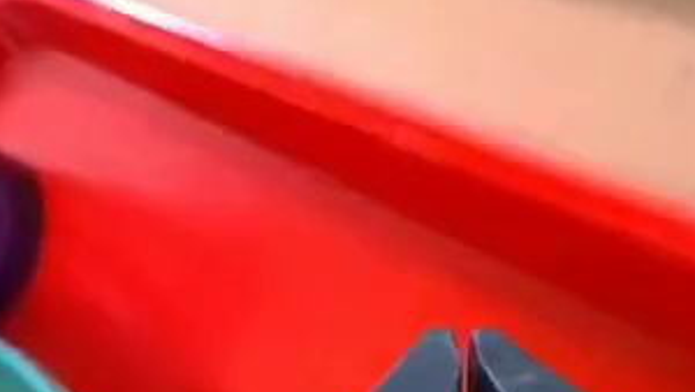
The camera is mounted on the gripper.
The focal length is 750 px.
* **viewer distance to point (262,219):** 224 mm.
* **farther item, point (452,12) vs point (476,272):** Point (452,12).
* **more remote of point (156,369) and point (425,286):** Point (156,369).
